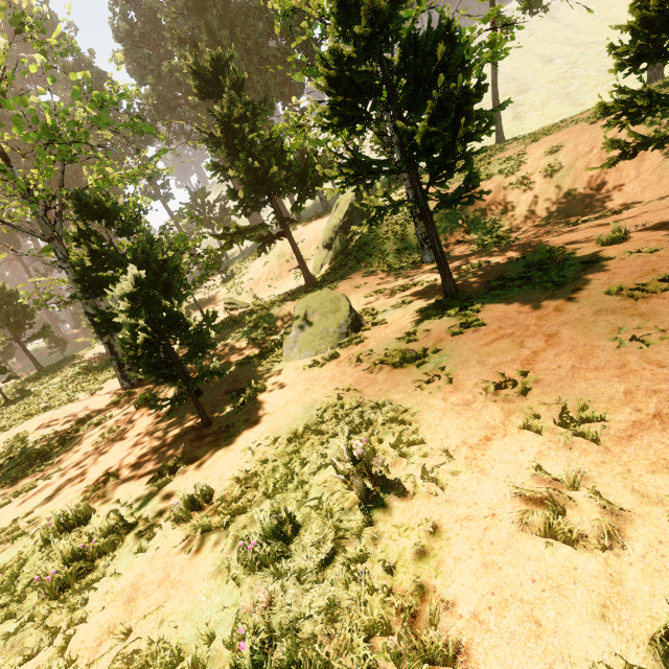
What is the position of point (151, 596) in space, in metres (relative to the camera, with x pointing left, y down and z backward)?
(2.03, 2.89, -3.69)

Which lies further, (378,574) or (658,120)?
(658,120)

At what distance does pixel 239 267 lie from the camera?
3419 cm

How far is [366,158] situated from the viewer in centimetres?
860

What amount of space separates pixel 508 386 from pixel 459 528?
2376mm

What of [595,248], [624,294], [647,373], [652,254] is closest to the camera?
[647,373]

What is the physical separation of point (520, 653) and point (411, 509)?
1.41 m

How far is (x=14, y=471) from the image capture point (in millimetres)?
9844

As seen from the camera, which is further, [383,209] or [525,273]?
[383,209]

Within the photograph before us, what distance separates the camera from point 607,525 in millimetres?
2570

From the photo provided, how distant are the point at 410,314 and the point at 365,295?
12.9 feet

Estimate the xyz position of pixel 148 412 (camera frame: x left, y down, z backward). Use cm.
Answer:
(578, 243, -1042)

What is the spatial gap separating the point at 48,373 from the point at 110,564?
23765 millimetres

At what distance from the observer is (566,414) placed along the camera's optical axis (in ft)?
12.5

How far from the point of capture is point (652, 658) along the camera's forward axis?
194 cm

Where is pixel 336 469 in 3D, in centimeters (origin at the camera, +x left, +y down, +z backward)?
(-2, 178, -439)

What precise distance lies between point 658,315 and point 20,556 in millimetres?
10563

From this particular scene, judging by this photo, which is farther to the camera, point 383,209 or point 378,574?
point 383,209

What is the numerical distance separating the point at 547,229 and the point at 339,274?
10.4 meters

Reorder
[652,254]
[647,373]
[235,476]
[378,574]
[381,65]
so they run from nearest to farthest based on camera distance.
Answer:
[378,574]
[647,373]
[235,476]
[652,254]
[381,65]

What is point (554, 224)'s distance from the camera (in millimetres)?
13633

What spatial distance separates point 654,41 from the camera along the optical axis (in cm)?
640

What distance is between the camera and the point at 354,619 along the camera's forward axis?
2680mm
